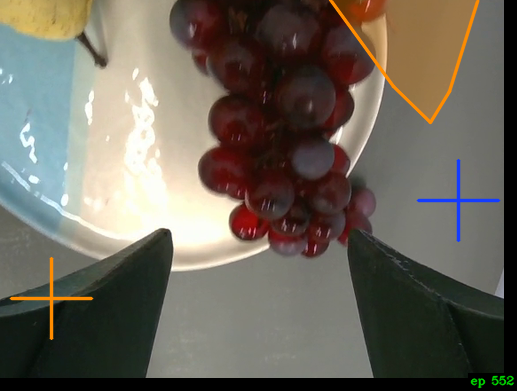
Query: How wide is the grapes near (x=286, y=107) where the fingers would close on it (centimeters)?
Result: Roughly 1.9 cm.
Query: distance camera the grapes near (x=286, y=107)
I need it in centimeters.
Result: The grapes near (x=286, y=107) sits about 11.4 cm away.
